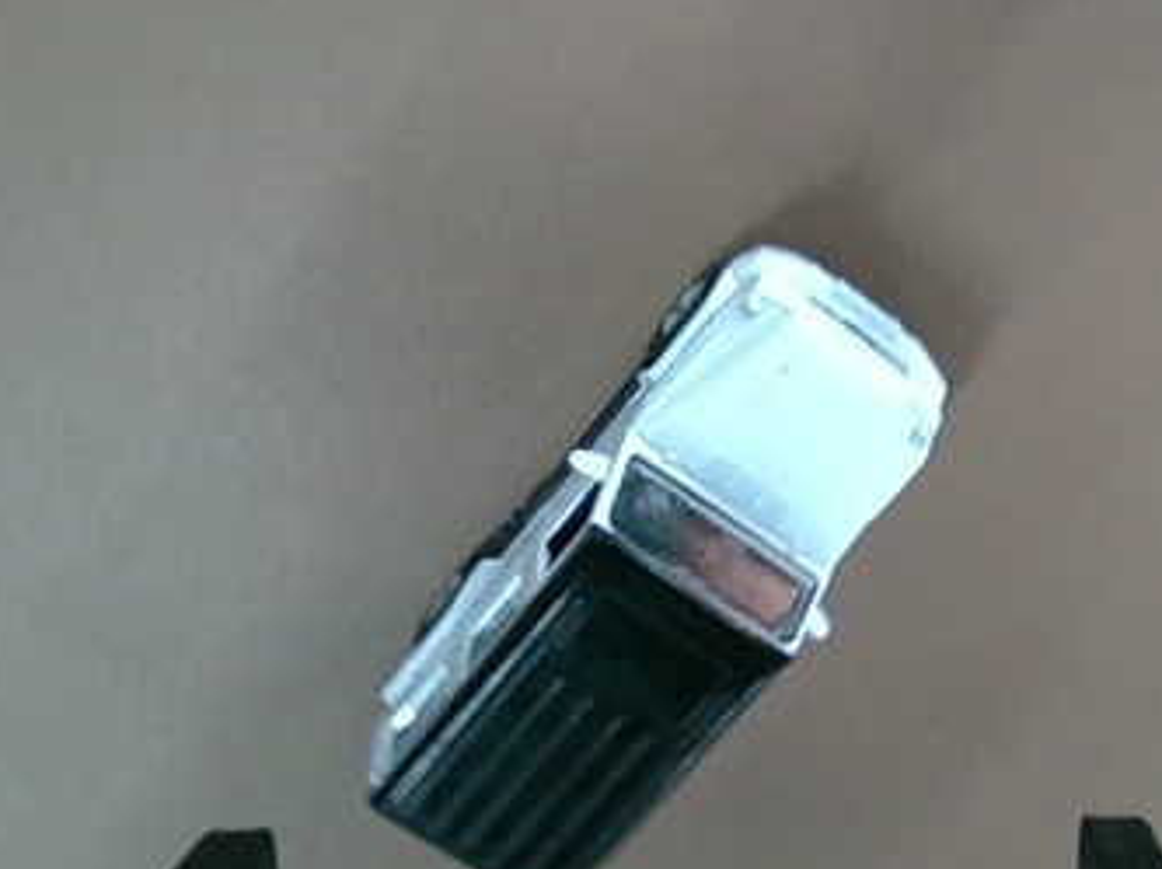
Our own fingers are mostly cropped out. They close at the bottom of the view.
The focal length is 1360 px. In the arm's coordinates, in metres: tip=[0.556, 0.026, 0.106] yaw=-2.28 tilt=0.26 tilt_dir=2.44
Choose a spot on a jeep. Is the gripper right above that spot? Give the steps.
Jeep: pixel (685, 563)
Going straight down, the gripper lands at: (710, 543)
Offset right in the picture ≈ -0.004 m
Offset up in the picture ≈ -0.002 m
Picture right, in the arm's axes = (cos(yaw), sin(yaw)) = (cos(-2.28), sin(-2.28)) = (-0.651, -0.759)
Picture up, in the arm's axes = (-sin(yaw), cos(yaw)) = (0.759, -0.651)
Move = offset right · picture right + offset up · picture up = -0.004 · (-0.651, -0.759) + (-0.002) · (0.759, -0.651) = (0.001, 0.004) m
Goal = tip + move = (0.556, 0.026) + (0.001, 0.004) = (0.557, 0.030) m
Length of the move = √(0.001² + 0.004²) = 0.004 m
Lined up (within 0.02 m)? 0.004 < 0.02, so yes
